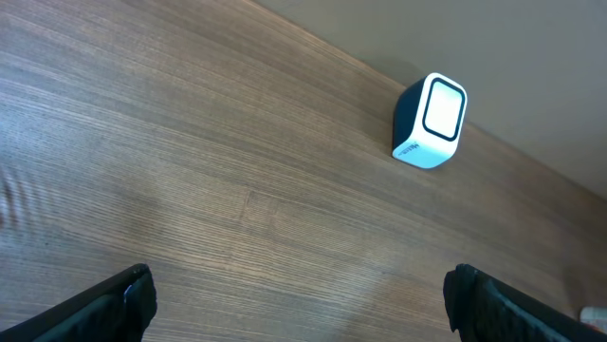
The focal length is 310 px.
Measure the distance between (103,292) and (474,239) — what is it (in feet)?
1.847

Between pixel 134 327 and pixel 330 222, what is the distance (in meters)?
0.332

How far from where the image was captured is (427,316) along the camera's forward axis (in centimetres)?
42.7

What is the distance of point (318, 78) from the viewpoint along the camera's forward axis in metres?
0.471

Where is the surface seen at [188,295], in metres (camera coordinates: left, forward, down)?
(0.117, 0.309, 0.124)

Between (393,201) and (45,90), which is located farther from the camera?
(393,201)

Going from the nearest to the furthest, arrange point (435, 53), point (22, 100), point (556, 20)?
point (22, 100)
point (556, 20)
point (435, 53)

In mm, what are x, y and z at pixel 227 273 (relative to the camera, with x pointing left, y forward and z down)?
(83, 331, 109)

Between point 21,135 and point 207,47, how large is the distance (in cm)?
22.2

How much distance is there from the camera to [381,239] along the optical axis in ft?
1.419

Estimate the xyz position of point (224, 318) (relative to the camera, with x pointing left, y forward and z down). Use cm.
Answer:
(8.3, 31.7, 15.1)

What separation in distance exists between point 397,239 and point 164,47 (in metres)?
0.403

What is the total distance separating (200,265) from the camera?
322 millimetres

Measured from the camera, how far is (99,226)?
29.4cm

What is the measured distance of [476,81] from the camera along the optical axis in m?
0.521

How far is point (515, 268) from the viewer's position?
0.540 meters

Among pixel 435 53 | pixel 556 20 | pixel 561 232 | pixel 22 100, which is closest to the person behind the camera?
pixel 22 100

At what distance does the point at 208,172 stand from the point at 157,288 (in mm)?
130

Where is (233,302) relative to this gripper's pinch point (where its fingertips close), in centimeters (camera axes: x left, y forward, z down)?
(7.4, 23.0, 10.4)

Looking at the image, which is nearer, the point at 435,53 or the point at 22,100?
the point at 22,100

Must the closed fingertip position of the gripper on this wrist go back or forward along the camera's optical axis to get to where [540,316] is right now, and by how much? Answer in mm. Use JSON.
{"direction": "back", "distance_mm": 33}

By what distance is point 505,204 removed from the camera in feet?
1.909

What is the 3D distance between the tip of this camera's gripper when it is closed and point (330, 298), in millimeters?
304

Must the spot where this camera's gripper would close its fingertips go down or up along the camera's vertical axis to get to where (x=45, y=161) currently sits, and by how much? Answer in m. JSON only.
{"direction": "up", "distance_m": 0.044}

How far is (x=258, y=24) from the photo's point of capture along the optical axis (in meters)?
0.453

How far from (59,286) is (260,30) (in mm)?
388
